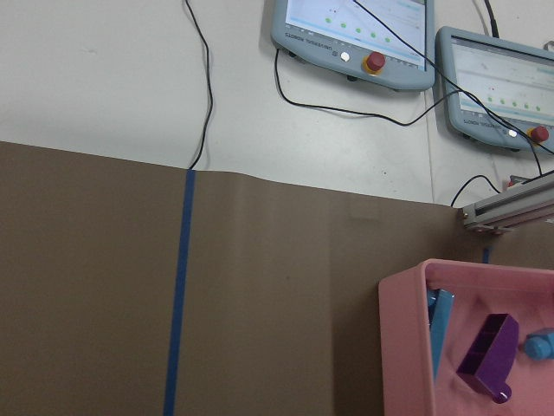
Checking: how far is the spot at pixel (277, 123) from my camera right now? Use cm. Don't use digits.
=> sixty-four centimetres
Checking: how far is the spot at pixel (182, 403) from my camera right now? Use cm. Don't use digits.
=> forty centimetres
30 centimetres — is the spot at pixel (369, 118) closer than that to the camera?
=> no
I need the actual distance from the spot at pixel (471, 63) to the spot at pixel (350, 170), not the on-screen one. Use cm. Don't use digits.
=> thirty-four centimetres
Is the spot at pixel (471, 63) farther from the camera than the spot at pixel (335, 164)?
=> yes
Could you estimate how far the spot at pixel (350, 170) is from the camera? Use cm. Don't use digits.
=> sixty-five centimetres
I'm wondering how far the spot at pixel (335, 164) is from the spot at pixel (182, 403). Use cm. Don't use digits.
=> forty-one centimetres
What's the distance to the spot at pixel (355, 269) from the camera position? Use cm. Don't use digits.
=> forty-nine centimetres
